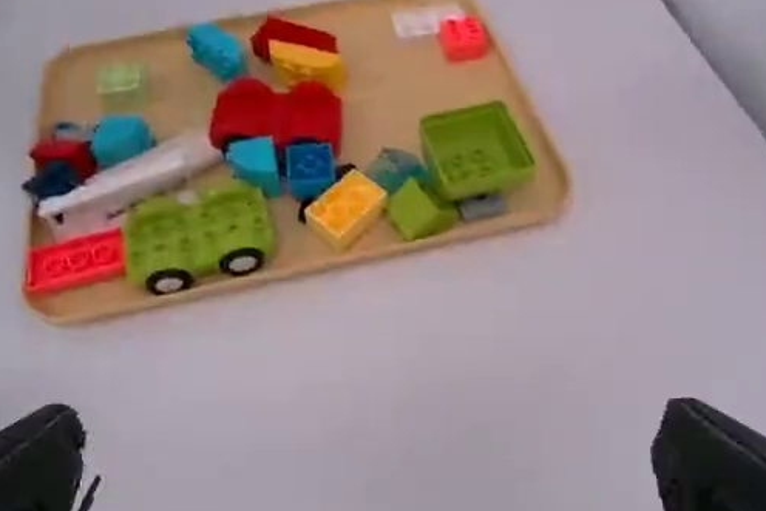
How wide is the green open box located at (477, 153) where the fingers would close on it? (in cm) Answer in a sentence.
The real-world width of the green open box located at (477, 153) is close to 6.9 centimetres.
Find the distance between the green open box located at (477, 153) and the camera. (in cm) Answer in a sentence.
The green open box located at (477, 153) lies at roughly 42.8 centimetres from the camera.
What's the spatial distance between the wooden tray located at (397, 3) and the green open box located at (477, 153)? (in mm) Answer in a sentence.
The direct distance between the wooden tray located at (397, 3) and the green open box located at (477, 153) works out to 205 millimetres.
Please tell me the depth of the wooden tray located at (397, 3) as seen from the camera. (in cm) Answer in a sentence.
The distance from the camera to the wooden tray located at (397, 3) is 55.7 centimetres.
